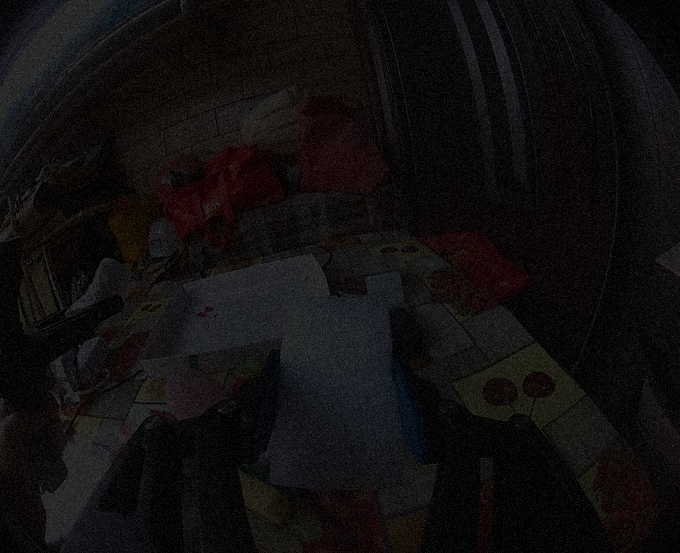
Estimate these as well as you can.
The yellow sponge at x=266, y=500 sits 5.1in from the camera.
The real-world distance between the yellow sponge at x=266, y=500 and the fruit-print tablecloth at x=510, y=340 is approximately 11.8in.
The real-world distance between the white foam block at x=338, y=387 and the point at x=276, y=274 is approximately 17.4in.
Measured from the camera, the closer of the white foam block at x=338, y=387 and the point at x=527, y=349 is the white foam block at x=338, y=387.
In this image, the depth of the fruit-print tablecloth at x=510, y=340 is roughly 10.3in.
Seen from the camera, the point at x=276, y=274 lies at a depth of 20.5in.
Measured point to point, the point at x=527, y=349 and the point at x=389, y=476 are 10.1in apart.
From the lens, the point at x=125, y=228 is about 29.3in away.
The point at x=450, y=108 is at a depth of 24.2in.
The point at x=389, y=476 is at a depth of 3.2in.
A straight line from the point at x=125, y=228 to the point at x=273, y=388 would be 41.7in long.
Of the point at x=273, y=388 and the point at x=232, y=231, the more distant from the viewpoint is the point at x=232, y=231.
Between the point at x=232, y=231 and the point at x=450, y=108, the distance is 30.2in.
